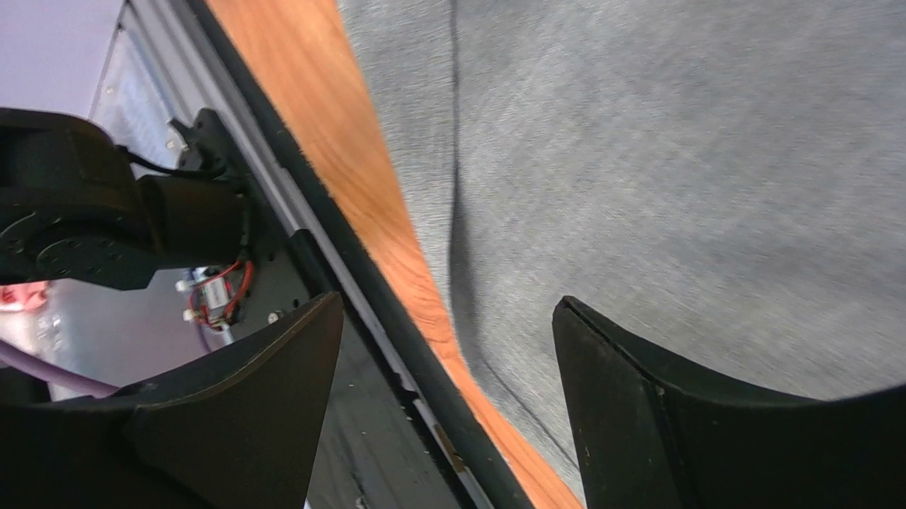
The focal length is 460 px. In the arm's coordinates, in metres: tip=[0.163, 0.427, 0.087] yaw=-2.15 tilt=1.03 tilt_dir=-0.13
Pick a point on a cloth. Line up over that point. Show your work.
Cloth: at (646, 143)
Going straight down, the gripper lands at: (540, 290)
Offset right in the picture ≈ 0.047 m
Offset up in the picture ≈ 0.059 m
Picture right, in the arm's axes = (cos(yaw), sin(yaw)) = (cos(-2.15), sin(-2.15)) = (-0.547, -0.837)
Picture up, in the arm's axes = (-sin(yaw), cos(yaw)) = (0.837, -0.547)
Move = offset right × picture right + offset up × picture up = 0.047 × (-0.547, -0.837) + 0.059 × (0.837, -0.547) = (0.024, -0.072) m
New position = tip + move = (0.163, 0.427) + (0.024, -0.072) = (0.187, 0.355) m
Distance to move = √(0.024² + (-0.072)²) = 0.076 m
Lined up before moving (within 0.02 m)? 0.076 ≥ 0.02, so no
